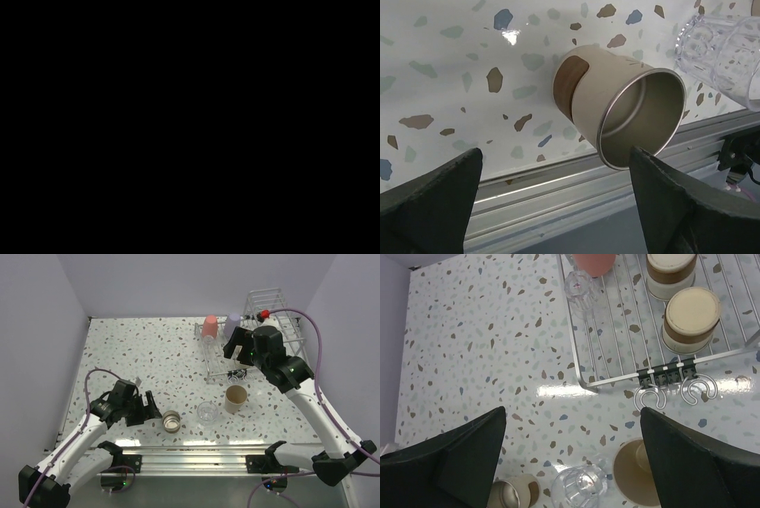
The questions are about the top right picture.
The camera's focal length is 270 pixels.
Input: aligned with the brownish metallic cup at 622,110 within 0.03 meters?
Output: no
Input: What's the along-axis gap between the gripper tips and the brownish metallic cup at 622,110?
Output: 7.8 centimeters
